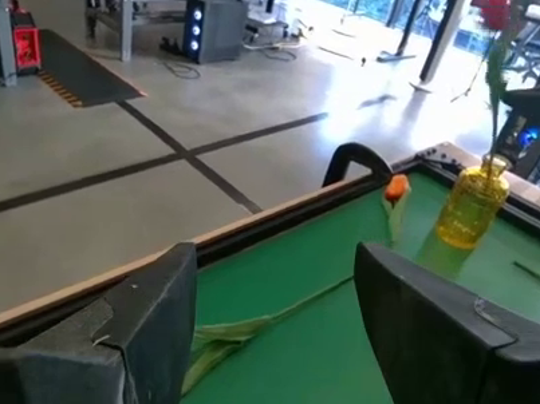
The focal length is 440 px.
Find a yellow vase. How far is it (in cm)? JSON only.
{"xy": [480, 190], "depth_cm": 56.0}
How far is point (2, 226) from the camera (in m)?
1.70
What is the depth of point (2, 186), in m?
1.90
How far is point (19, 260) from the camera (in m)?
1.57
